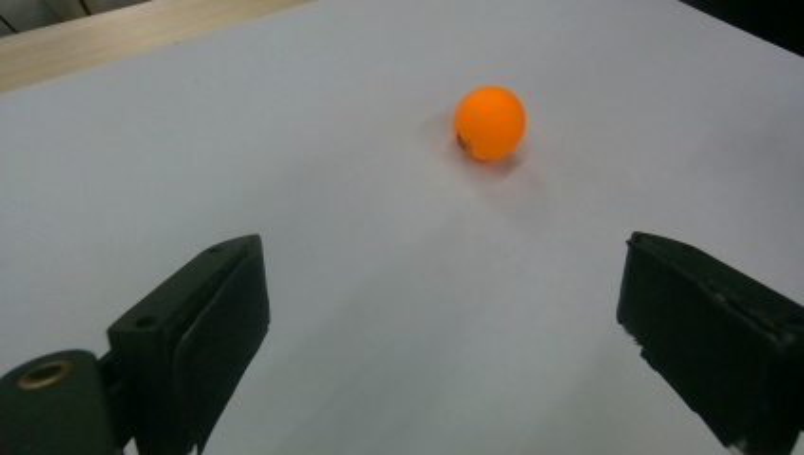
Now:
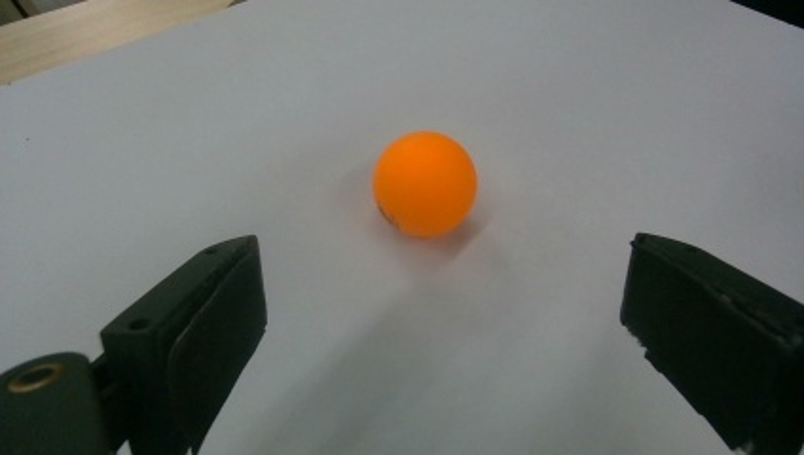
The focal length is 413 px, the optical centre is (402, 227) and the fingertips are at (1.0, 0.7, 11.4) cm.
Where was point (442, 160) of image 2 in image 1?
[503, 107]
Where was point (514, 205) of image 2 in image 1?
[548, 150]
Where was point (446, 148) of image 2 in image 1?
[507, 99]
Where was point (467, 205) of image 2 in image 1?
[517, 140]
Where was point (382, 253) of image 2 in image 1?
[454, 171]
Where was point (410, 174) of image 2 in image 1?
[483, 112]
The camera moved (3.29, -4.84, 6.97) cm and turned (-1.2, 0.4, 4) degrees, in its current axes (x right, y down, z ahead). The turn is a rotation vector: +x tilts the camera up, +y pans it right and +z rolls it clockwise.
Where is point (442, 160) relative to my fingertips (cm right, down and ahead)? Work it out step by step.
Same point in image 1: (503, 107)
Lens distortion: small
Corrected for the turn = (503, 107) rotated by (1.2, -0.4, -4) degrees = (492, 91)
Parallax in y = 91 - 160 = -69 px
Pixels from centre = 91 - 227 = -136 px
Depth = (focal length × move down - pixels from centre × move ahead) / parallax = (413 × (-4.84) - (-136) × 6.97) / (-69) = (-1998.92 - (-947.92)) / (-69) = -1051 / (-69) = 15.2 cm
Right of the camera = (x - centre x) × depth / focal length = (442 - 402) × 15.2 / 413 = 1.5 cm
Down from the camera = (y - centre y) × depth / focal length = (160 - 227) × 15.2 / 413 = -2.5 cm
Offset = (right, down, depth) - fingertips = (1.5, -2.5, 15.2) - (1.0, 0.7, 11.4) = (0.5, -3.2, 3.8) cm
Would the fingertips close on that exact spot? no
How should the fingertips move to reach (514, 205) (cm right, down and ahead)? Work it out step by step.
Same point in image 1: (548, 150)
Lens distortion: small
Corrected for the turn = (548, 150) rotated by (1.2, -0.4, -4) degrees = (539, 131)
Parallax in y = 131 - 205 = -74 px
Pixels from centre = 131 - 227 = -96 px
Depth = (focal length × move down - pixels from centre × move ahead) / parallax = (413 × (-4.84) - (-96) × 6.97) / (-74) = (-1998.92 - (-669.12)) / (-74) = -1329.8 / (-74) = 18.0 cm
Right of the camera = (x - centre x) × depth / focal length = (514 - 402) × 18.0 / 413 = 4.9 cm
Down from the camera = (y - centre y) × depth / focal length = (205 - 227) × 18.0 / 413 = -1.0 cm
Offset = (right, down, depth) - fingertips = (4.9, -1.0, 18.0) - (1.0, 0.7, 11.4) = (3.9, -1.7, 6.6) cm
Would the fingertips close on that exact spot? no
